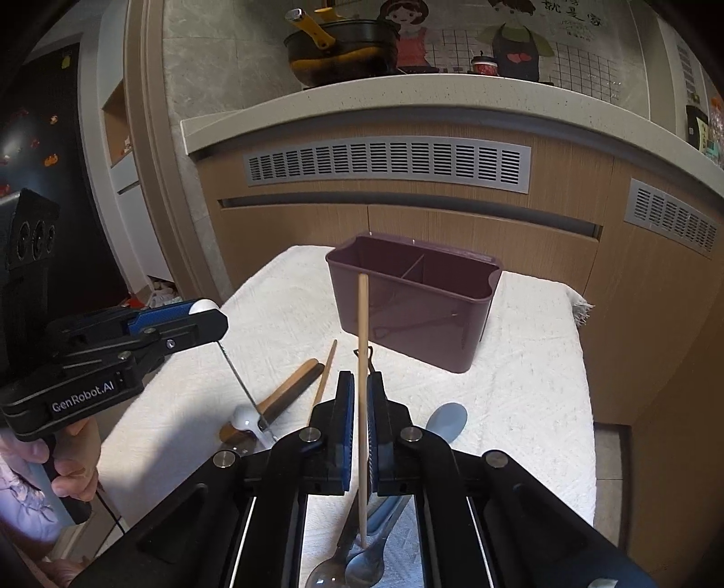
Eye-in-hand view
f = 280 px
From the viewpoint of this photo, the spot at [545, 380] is 0.254 meters away.
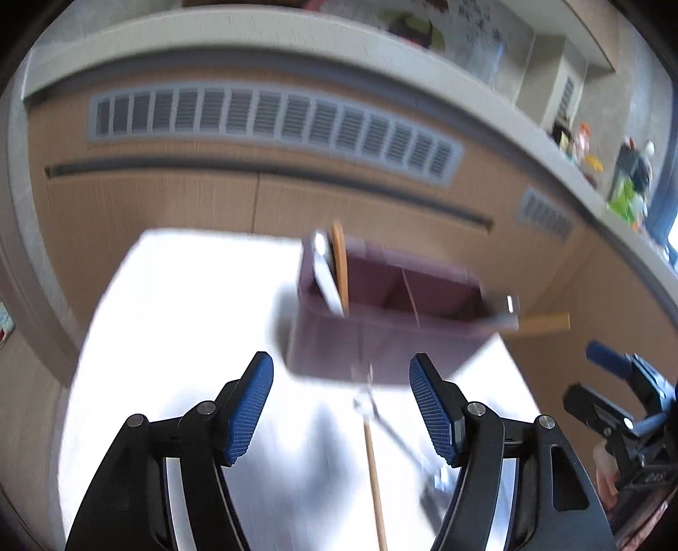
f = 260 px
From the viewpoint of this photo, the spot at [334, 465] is 0.179 meters away.
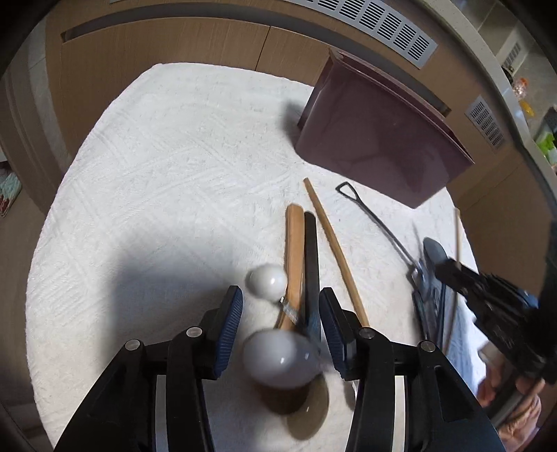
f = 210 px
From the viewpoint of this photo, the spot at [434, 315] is 0.167 meters away.
